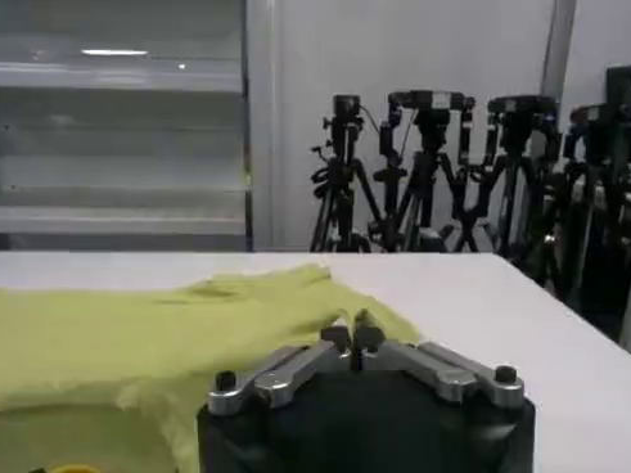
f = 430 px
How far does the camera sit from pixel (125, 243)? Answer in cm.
148.9
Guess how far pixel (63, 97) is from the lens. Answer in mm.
1436
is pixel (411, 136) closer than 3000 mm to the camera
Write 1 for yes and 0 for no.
1
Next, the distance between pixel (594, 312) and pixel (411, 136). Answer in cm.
88.1
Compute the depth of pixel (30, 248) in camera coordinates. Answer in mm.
1525
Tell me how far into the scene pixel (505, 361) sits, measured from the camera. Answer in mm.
389
